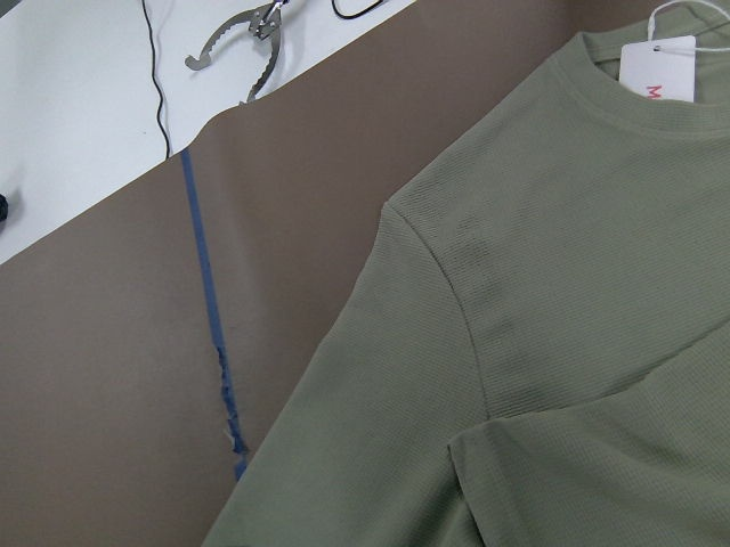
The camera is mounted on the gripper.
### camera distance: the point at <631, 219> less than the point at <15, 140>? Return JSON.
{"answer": true}

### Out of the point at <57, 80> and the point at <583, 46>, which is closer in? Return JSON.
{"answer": "point at <583, 46>"}

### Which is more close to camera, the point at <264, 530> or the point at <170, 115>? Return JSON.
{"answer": "point at <264, 530>"}

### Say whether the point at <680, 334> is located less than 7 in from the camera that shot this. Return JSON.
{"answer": false}

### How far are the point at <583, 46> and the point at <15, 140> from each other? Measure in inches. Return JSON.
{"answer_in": 33.3}

